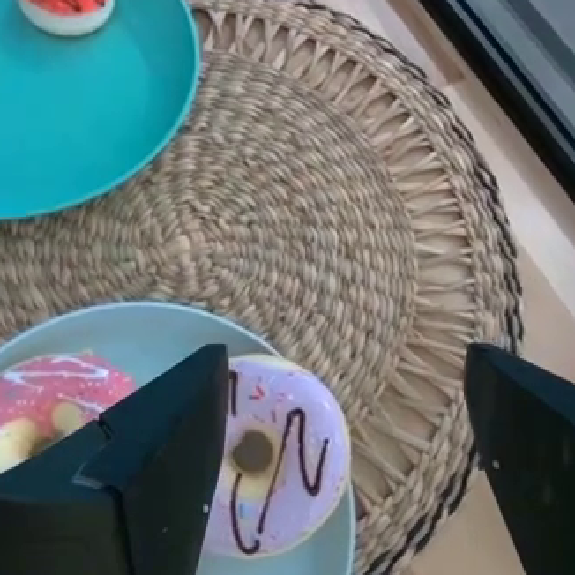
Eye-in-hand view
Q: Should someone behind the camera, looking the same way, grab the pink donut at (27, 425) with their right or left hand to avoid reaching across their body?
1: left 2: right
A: 1: left
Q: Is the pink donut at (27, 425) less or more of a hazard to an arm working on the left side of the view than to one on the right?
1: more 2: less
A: 1: more
